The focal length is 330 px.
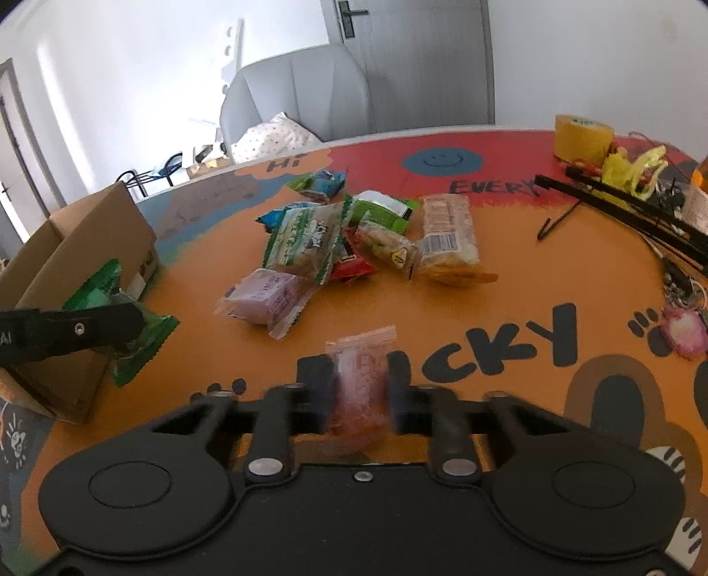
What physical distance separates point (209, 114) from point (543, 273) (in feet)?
6.69

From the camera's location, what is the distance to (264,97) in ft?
2.92

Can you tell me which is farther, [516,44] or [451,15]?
[451,15]

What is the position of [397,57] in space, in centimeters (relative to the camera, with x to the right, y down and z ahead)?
(18.7, -128.8, 148.1)

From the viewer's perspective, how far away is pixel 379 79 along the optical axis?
1576mm

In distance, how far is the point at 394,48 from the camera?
1439 mm

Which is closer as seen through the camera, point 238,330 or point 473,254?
point 473,254

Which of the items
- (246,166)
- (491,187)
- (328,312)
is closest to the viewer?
(328,312)

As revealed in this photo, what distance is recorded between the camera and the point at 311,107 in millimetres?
909

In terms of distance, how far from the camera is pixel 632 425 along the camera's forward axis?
121 millimetres

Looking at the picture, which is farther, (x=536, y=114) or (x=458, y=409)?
(x=536, y=114)

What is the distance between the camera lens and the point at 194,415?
0.08 metres

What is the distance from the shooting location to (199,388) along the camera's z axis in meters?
0.19

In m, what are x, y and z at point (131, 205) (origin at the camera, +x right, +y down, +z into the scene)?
(-0.223, -0.084, 0.253)

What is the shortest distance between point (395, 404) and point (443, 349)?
0.308 ft

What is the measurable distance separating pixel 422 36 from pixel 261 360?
1895mm

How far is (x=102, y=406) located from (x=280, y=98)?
1003 millimetres

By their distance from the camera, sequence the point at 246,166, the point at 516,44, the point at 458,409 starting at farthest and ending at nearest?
the point at 516,44
the point at 246,166
the point at 458,409

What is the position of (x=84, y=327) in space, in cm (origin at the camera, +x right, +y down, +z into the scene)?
(-11.7, 1.4, 10.2)

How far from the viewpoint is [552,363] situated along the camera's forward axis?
0.16 m

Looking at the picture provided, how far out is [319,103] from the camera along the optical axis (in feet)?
2.94

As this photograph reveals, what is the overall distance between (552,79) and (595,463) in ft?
4.48

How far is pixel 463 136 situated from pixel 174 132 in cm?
207.6
